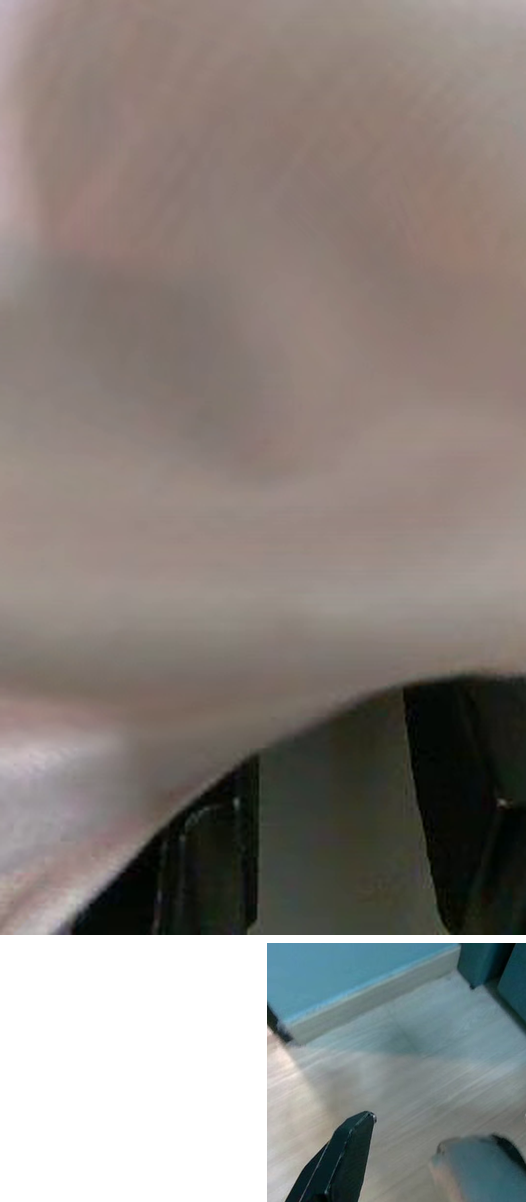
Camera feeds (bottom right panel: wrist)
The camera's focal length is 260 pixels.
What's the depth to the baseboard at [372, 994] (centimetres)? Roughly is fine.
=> 59 centimetres
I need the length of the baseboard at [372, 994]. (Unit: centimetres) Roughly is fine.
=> 43 centimetres
